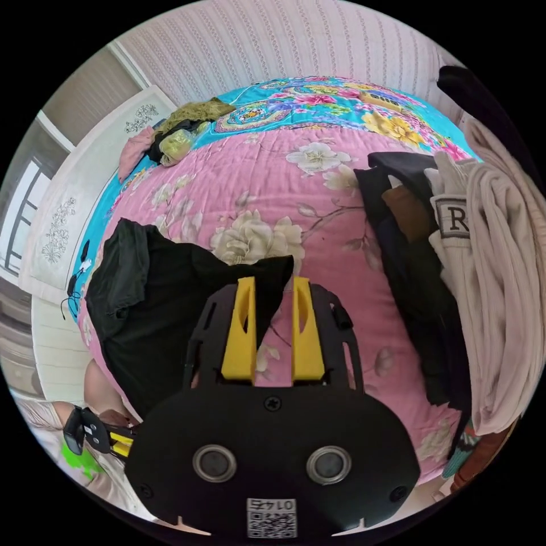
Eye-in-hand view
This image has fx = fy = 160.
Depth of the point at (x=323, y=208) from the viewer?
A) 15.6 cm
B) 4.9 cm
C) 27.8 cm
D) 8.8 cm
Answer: C
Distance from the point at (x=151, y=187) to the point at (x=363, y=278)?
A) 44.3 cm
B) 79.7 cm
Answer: B
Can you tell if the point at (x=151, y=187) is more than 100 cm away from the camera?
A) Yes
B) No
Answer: B
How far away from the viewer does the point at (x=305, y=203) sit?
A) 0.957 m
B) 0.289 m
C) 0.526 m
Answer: B
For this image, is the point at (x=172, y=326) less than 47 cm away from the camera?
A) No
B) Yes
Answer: B
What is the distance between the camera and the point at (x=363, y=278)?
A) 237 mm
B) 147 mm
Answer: A
